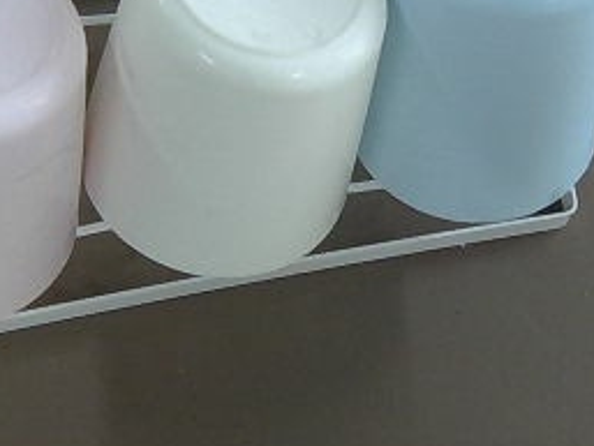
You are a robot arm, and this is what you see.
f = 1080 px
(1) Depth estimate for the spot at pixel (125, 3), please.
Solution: roughly 24.6 centimeters
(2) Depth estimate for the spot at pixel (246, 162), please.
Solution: roughly 25.4 centimeters
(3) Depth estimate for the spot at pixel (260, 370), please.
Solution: roughly 37.1 centimeters
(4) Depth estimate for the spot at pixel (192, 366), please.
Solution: roughly 37.2 centimeters
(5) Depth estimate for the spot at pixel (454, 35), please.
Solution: roughly 24.7 centimeters
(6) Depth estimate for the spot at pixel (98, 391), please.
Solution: roughly 37.0 centimeters
